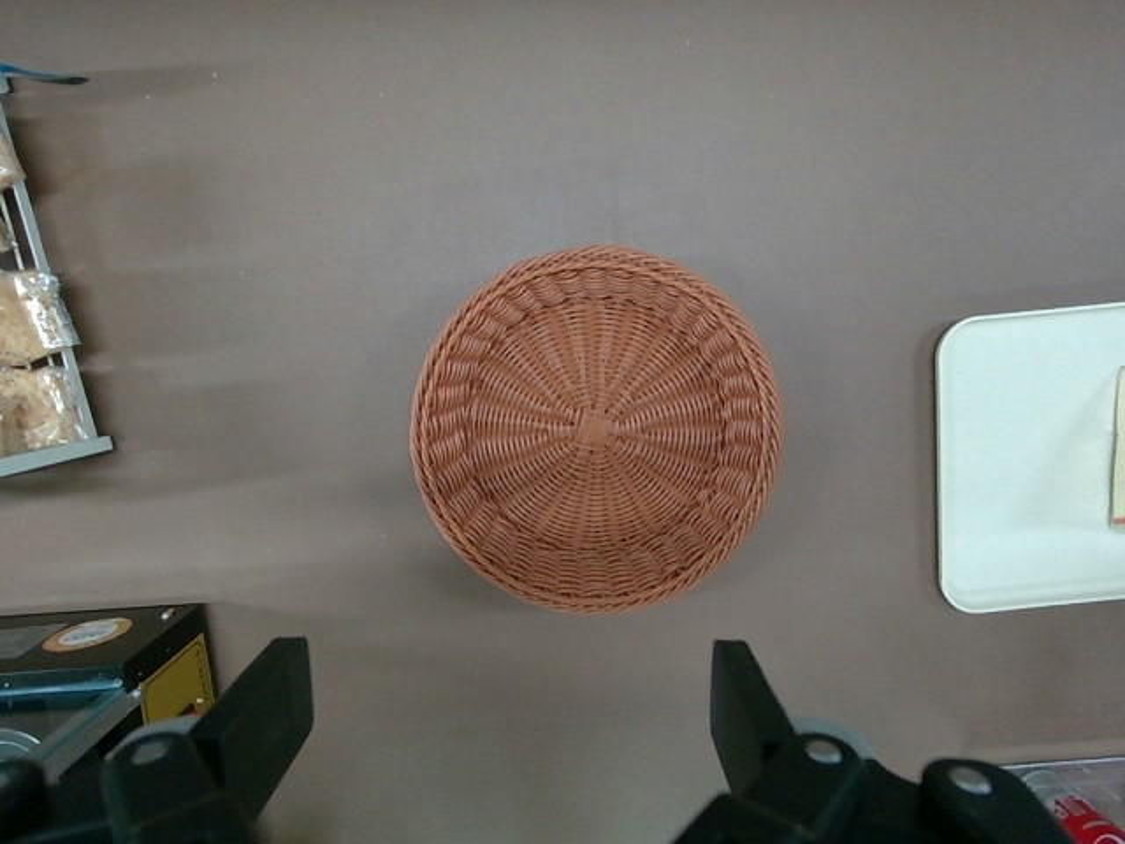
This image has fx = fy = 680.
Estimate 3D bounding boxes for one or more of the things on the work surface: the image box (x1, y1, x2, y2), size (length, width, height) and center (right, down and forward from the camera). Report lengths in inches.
brown wicker basket: [411, 246, 780, 612]; [11.1, 11.0, 2.3]; [1.0, 0.3, 22.2] in

